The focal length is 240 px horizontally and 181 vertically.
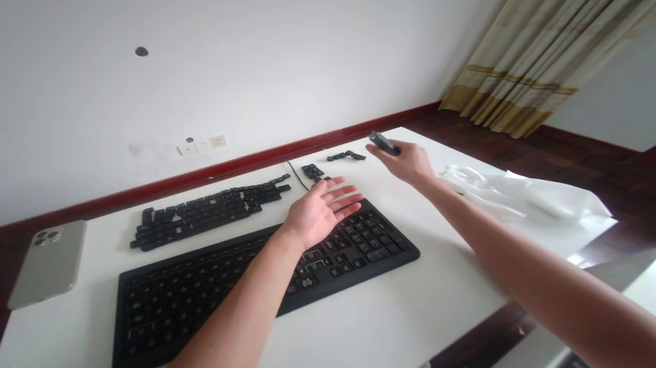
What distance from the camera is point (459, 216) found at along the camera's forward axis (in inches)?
15.67

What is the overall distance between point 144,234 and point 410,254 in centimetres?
44.2

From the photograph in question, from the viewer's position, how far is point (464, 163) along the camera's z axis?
0.610 metres

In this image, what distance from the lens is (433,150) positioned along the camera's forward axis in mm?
643

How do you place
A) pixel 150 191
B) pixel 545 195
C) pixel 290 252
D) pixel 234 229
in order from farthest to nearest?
pixel 150 191 > pixel 545 195 > pixel 234 229 > pixel 290 252

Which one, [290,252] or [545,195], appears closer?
[290,252]

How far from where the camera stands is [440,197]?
41.0cm

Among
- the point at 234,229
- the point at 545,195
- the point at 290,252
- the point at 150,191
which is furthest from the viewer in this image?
the point at 150,191

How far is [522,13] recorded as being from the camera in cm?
161.9

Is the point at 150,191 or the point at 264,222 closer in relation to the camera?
the point at 264,222

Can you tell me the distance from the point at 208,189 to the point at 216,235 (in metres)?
0.142

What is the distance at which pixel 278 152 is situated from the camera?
150.2 centimetres

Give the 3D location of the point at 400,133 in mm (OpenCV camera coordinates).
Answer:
(199, -194, 703)

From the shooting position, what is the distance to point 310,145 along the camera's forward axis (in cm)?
170.3

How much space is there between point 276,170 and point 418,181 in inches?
11.28

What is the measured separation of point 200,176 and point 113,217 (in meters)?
0.939

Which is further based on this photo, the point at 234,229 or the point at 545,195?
the point at 545,195

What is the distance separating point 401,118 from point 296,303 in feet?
7.567

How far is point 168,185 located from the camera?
1.201m

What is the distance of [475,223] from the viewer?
1.252ft

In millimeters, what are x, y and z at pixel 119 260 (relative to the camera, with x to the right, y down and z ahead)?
(-333, 164, 341)

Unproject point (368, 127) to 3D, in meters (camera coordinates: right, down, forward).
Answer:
(0.342, -0.656, 2.107)

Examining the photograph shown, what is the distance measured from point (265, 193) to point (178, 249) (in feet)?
0.642
